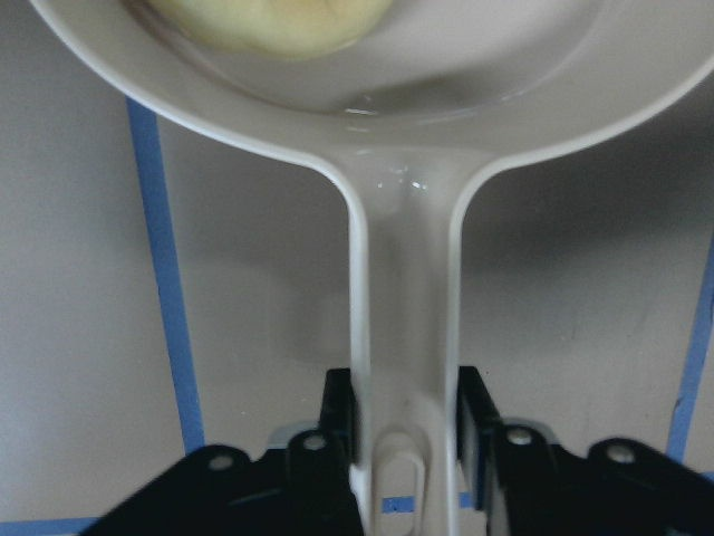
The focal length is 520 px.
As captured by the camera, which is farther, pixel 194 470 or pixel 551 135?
pixel 551 135

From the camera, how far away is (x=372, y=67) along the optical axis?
194mm

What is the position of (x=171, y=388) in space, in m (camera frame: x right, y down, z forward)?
(-0.087, 0.054, 0.231)

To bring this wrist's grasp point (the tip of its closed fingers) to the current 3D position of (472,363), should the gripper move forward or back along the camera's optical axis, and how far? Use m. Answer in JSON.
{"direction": "forward", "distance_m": 0.079}

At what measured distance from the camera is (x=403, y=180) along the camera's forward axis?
0.153m

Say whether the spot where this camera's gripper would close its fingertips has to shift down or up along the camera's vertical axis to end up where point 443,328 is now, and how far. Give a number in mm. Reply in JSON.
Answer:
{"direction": "up", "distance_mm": 21}

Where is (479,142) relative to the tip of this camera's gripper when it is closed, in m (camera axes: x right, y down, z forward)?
(0.023, -0.077, 0.002)

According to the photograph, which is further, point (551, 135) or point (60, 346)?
point (60, 346)

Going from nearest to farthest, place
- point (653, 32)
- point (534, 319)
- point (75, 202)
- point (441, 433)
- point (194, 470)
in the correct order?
point (194, 470) < point (441, 433) < point (653, 32) < point (75, 202) < point (534, 319)

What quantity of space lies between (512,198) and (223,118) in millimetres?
120

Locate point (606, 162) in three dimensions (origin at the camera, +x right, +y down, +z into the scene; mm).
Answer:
(98, -42, 212)

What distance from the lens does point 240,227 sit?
210 millimetres

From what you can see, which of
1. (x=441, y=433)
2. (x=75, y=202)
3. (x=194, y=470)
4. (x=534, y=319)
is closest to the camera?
(x=194, y=470)

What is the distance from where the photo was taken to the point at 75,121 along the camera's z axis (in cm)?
19.3

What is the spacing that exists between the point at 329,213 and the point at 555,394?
13.7cm

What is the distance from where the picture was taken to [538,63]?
0.198 meters

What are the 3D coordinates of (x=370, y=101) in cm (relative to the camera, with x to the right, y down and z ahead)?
(0.2, -6.3, 19.7)

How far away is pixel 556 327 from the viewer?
23.5cm

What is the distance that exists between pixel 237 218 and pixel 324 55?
71 mm

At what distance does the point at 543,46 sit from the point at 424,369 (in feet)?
0.429

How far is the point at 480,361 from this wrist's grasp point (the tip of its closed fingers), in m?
0.089

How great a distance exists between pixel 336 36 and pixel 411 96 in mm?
35

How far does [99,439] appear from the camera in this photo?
23.7 cm

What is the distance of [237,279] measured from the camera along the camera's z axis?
0.712 feet

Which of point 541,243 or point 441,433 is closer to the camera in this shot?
point 441,433

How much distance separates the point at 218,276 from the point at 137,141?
60 millimetres

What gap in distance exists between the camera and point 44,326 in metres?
0.218
